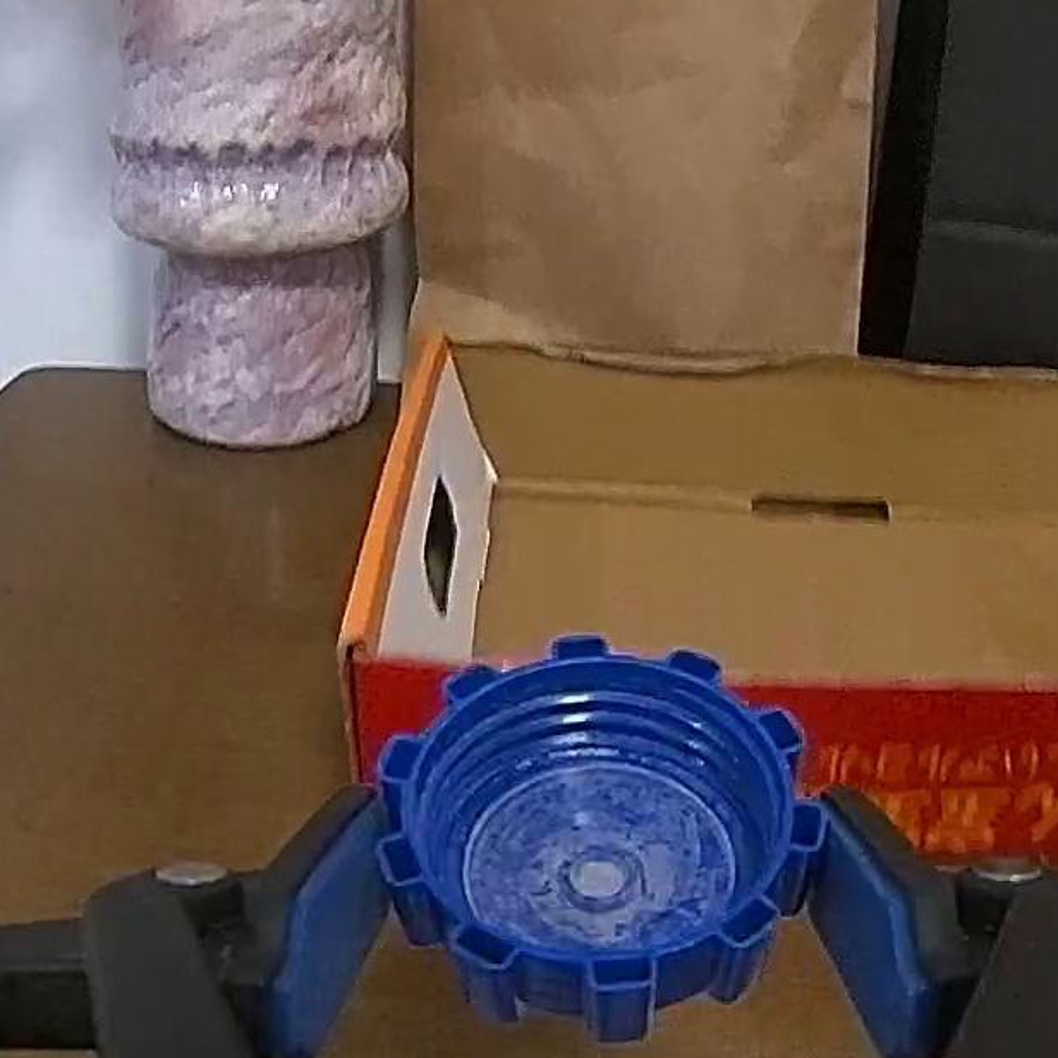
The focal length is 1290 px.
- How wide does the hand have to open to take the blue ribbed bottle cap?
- 0.048 m
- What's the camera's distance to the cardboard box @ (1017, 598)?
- 0.485 m
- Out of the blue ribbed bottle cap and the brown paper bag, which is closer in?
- the blue ribbed bottle cap
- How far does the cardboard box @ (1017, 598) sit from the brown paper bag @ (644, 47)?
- 0.277 m
